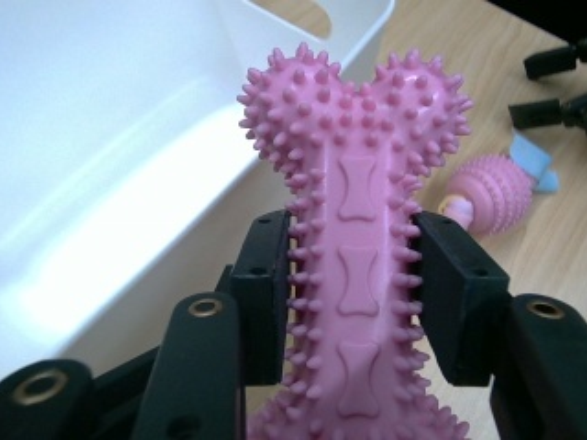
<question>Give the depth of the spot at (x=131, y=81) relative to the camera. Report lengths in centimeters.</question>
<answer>30.5 centimeters</answer>
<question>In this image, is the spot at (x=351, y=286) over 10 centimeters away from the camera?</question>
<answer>No</answer>
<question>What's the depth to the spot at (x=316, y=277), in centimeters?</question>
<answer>7.5 centimeters</answer>
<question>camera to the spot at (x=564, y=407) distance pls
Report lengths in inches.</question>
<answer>1.8 inches</answer>
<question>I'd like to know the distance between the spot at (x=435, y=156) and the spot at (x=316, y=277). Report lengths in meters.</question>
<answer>0.037 meters</answer>
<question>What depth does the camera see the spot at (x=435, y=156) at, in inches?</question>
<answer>3.3 inches</answer>
